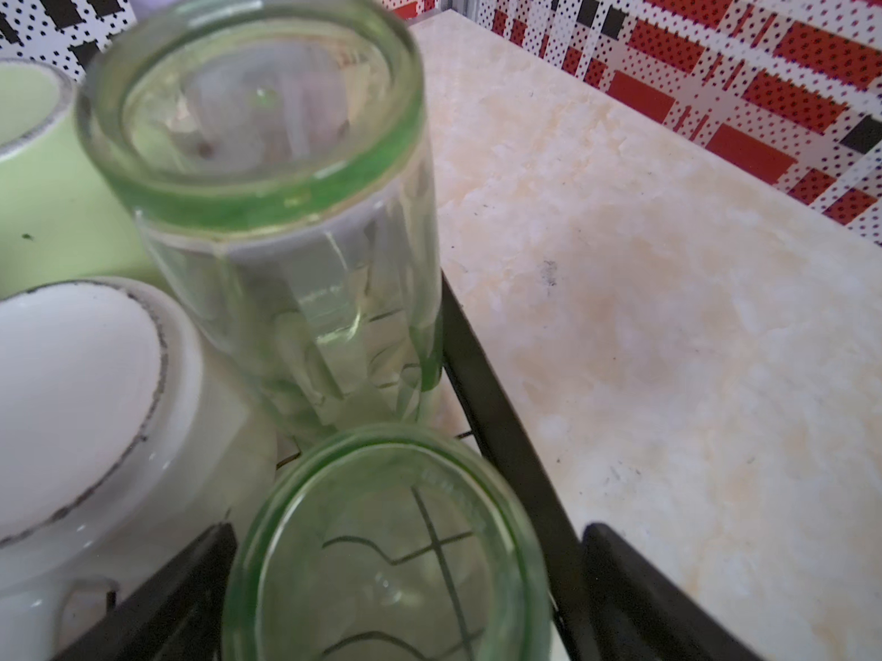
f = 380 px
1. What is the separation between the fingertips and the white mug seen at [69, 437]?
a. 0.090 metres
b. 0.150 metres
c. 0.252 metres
a
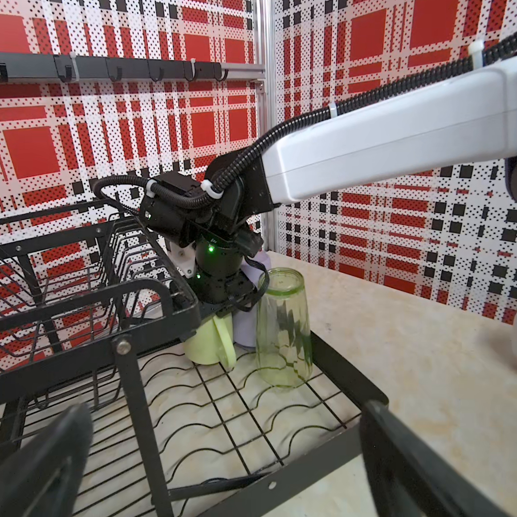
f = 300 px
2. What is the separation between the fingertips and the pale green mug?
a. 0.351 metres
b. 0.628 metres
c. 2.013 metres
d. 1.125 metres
a
